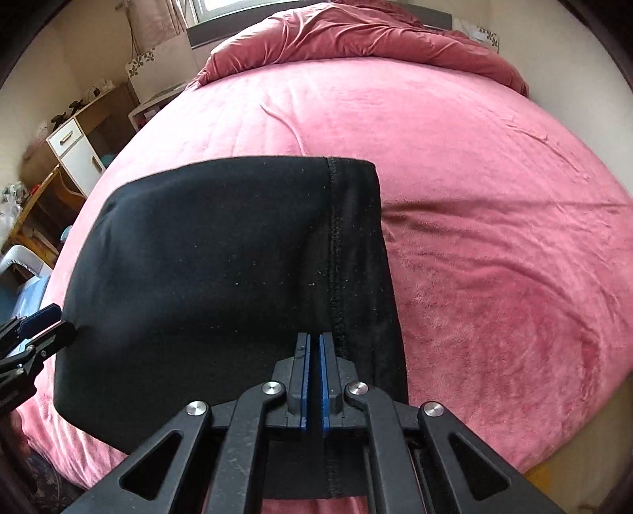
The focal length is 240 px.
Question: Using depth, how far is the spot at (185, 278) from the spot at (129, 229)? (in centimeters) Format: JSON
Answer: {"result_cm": 8.1}

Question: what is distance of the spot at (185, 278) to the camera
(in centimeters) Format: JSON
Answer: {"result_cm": 13.4}

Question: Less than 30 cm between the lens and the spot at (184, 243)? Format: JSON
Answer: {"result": true}

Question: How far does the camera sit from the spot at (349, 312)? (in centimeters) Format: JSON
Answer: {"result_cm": 12.6}

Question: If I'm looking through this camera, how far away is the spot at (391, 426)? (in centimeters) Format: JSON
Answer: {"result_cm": 5.7}

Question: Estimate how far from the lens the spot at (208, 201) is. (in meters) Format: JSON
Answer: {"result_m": 0.149}

